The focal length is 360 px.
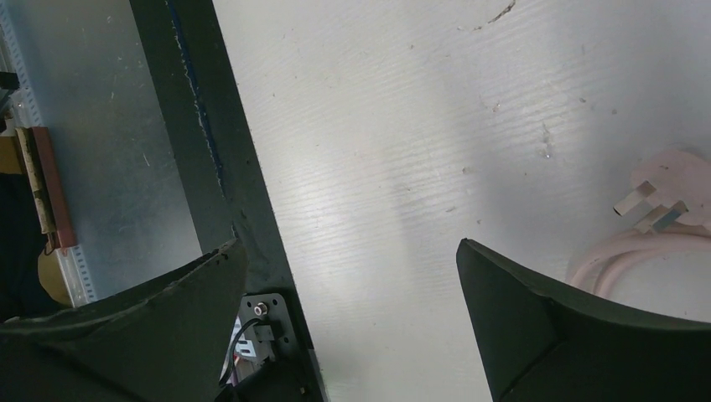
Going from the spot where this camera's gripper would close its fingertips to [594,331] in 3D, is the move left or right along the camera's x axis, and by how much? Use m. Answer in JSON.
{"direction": "right", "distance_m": 0.045}

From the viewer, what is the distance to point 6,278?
0.779m

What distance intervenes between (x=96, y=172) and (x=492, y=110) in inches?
21.59

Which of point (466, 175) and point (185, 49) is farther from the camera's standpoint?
point (185, 49)

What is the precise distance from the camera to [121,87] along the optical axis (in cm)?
44.5

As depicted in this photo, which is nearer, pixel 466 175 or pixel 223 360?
pixel 223 360

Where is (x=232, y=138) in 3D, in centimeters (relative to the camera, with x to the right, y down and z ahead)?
(-12.3, -6.5, 35.9)

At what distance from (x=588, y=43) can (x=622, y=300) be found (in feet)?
0.485

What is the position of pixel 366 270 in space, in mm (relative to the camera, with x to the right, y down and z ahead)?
(9, 56, 302)

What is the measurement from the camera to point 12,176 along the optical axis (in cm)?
70.4

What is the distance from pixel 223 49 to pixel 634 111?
329mm

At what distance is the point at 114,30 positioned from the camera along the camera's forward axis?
43.2 cm

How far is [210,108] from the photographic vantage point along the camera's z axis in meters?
0.367

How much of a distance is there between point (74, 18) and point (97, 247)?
0.329 m

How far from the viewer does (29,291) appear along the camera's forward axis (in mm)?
773

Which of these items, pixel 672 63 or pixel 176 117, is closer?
pixel 672 63

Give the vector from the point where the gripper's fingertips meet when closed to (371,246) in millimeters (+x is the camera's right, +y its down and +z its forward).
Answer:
(13, 17, 146)

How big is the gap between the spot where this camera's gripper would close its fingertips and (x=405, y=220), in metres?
0.131

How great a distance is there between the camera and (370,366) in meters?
0.319

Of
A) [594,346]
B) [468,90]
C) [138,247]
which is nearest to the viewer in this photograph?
[594,346]

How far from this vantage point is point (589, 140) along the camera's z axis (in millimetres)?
205

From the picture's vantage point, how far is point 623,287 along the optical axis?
0.208 m

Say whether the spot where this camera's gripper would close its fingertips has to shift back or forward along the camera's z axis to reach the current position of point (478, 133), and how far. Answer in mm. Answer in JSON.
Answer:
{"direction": "forward", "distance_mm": 87}

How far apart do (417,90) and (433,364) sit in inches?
8.24

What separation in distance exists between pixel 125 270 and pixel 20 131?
26.7 cm

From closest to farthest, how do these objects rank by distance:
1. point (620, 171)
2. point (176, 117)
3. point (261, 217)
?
point (620, 171)
point (261, 217)
point (176, 117)

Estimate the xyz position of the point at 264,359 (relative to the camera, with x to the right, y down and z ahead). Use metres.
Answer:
(-0.094, 0.160, 0.370)
